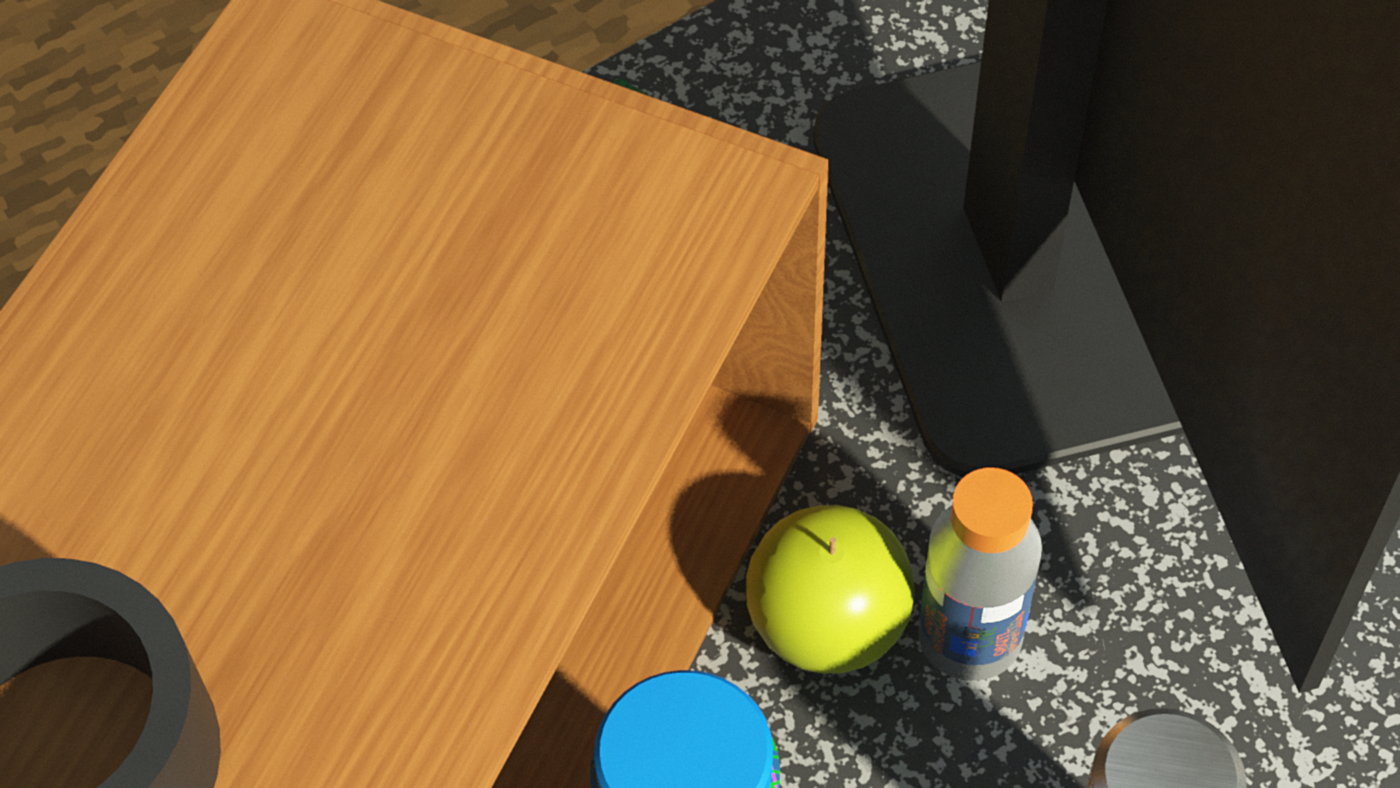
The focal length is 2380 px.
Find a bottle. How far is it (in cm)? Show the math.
Location: (980, 577)
Opposite edges: (926, 566), (1035, 582)
Span in the image = sqrt((1035 - 926)**2 + (582 - 566)**2) = 110 px
Actual span ~ 4.3 cm
Distance from the camera = focal length * actual span / span in the image = 2380 * 4.3 / 110 = 93.0 cm
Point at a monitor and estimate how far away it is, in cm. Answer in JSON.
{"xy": [1201, 241], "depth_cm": 87.4}
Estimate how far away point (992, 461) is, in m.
1.029
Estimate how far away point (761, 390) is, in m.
1.039
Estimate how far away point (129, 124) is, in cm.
197.7
